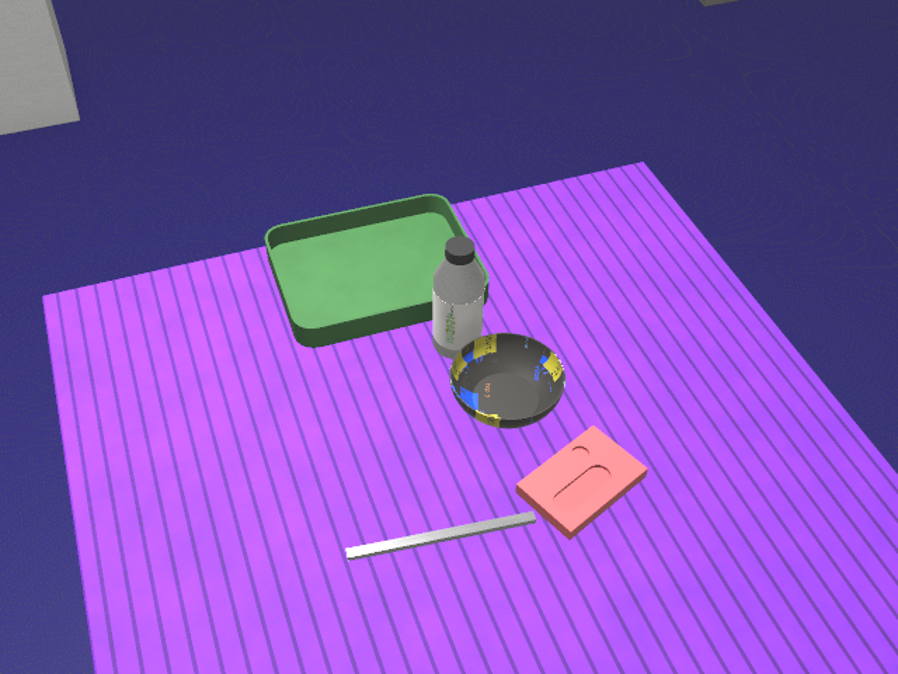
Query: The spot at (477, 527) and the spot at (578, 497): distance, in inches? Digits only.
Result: 4.0
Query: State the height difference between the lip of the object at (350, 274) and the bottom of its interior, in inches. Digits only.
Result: 1.1
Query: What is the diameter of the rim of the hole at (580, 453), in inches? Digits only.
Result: 0.7
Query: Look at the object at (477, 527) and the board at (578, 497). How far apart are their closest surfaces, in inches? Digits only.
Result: 0.2
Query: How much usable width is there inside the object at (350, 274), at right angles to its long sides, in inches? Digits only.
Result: 6.8
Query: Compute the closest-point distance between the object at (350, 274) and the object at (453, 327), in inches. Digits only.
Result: 0.5
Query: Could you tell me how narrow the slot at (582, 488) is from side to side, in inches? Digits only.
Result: 1.0
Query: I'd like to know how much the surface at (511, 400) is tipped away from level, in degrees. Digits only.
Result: 0
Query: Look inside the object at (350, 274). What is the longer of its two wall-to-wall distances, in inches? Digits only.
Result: 8.7
